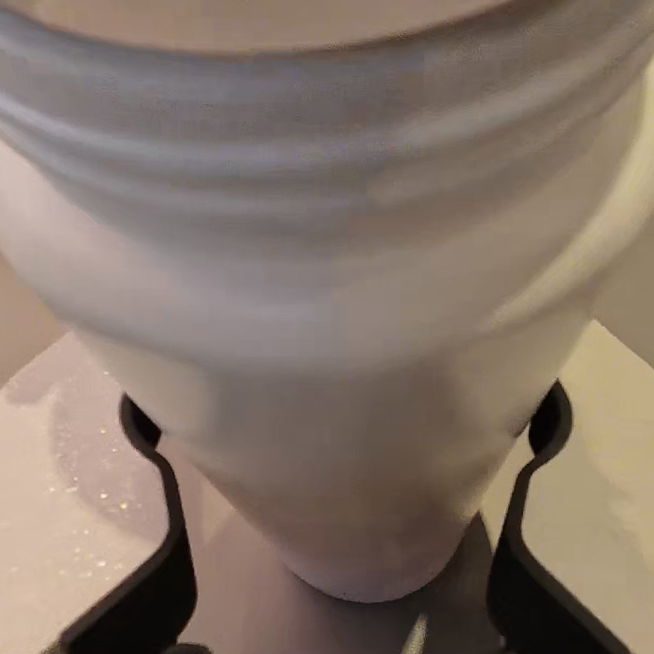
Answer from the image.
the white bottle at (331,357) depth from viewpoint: 2 inches.
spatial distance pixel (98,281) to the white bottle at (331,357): 1 inch.
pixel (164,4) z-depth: 3 inches.
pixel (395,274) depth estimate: 2 inches.
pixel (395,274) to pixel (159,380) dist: 1 inch.
